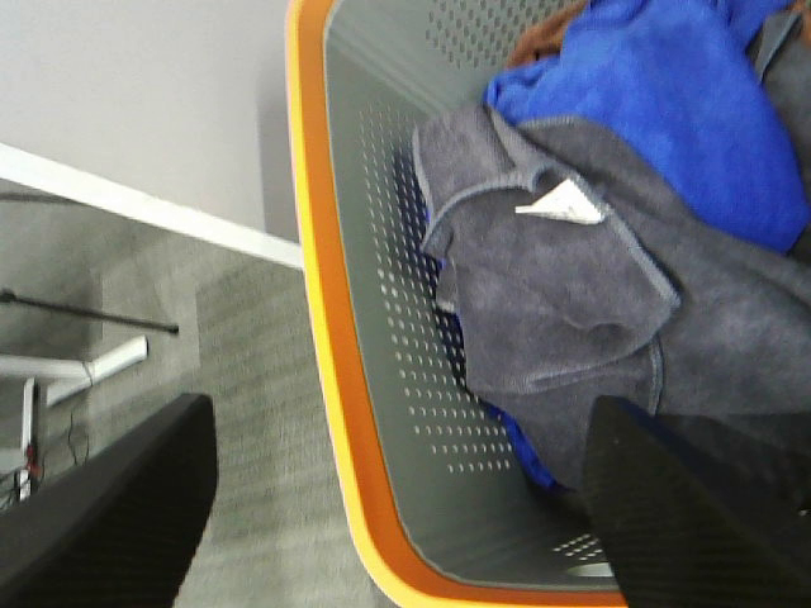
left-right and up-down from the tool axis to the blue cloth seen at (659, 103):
Right by 14.4cm, then up by 3.8cm.
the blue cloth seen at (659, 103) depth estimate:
34.5cm.
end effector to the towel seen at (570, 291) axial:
18.3cm.
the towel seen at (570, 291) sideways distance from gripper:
Right by 8.5cm.
